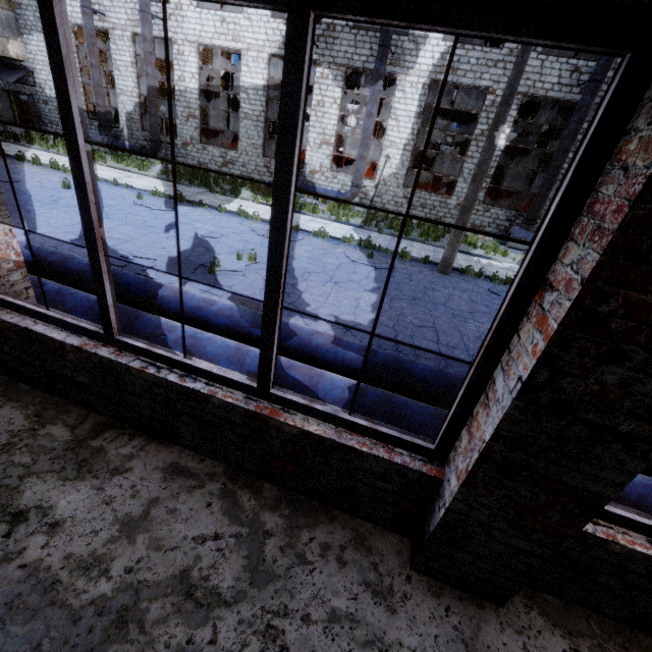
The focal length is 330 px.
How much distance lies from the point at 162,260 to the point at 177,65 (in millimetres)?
18295

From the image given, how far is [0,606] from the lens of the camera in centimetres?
171

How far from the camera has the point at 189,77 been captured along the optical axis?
64.6 feet

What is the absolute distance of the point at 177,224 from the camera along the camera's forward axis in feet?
38.2

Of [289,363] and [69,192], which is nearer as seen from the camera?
[289,363]

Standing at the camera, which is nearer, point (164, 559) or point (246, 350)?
point (164, 559)

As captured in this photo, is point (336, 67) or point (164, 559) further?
point (336, 67)

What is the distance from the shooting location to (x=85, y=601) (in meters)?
1.78

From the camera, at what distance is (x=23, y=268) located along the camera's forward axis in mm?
3000

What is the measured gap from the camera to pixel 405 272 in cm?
1138

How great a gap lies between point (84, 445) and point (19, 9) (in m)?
33.1

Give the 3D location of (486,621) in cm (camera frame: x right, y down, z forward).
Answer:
(99, 183, 201)

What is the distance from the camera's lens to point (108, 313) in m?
2.40

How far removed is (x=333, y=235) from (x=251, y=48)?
13401mm

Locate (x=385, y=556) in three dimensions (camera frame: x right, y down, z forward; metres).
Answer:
(0.41, 1.58, 2.24)

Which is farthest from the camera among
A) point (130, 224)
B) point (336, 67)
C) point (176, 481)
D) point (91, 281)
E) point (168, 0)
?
point (168, 0)

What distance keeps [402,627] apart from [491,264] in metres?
14.9

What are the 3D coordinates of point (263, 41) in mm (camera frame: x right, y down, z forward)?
(-3423, -15558, 17812)

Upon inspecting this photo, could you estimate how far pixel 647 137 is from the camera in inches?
41.1

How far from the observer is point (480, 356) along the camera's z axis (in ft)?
5.65

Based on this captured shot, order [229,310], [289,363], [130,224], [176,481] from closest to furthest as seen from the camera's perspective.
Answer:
1. [176,481]
2. [289,363]
3. [229,310]
4. [130,224]

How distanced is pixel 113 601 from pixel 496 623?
89.0 inches

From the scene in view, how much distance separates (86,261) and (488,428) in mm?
5940
